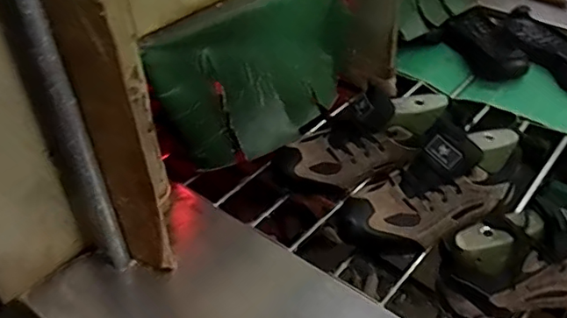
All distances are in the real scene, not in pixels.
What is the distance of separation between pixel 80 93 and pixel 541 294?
20.97 inches

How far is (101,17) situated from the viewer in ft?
1.462

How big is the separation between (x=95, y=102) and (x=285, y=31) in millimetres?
358

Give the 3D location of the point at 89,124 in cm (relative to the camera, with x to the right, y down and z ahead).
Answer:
(-19.0, -3.4, 54.4)

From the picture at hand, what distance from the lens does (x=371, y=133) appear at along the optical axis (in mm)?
746

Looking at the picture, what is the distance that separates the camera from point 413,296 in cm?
93.4

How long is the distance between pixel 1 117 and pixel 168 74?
201 mm

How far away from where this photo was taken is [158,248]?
632mm

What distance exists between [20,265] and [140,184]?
0.182 m

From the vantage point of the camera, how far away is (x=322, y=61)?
2.824 ft

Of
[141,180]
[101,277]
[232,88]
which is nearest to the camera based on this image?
[141,180]

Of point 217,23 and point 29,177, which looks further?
point 217,23

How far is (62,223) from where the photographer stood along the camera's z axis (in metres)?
0.642

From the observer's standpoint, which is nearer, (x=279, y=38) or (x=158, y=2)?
(x=158, y=2)

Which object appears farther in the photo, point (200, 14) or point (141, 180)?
point (200, 14)

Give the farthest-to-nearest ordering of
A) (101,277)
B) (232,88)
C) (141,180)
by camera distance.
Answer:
1. (232,88)
2. (101,277)
3. (141,180)

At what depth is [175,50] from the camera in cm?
67.4

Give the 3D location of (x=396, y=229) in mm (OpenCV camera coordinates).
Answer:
(142, 88, 670)

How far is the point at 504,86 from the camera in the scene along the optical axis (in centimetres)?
97.1

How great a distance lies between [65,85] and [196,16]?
20.9cm

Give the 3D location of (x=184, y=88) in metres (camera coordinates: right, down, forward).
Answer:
(-0.128, -0.093, 0.712)

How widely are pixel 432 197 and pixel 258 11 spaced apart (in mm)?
349

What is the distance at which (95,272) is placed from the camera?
666 mm
